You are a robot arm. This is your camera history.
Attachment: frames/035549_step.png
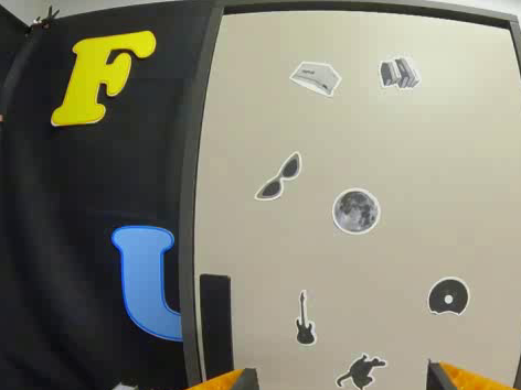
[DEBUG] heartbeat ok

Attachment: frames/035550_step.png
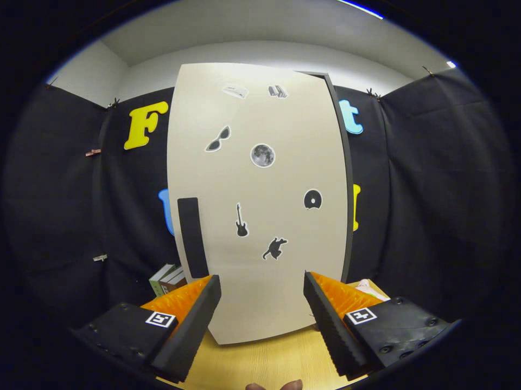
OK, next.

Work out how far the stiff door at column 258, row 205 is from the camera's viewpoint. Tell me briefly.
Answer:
Somewhere near 0.323m.
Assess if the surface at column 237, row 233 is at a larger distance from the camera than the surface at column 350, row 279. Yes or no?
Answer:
No.
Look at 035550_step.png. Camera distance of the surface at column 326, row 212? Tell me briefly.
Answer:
0.366m or so.
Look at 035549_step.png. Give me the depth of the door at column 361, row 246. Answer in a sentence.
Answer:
I'd say 0.279m.
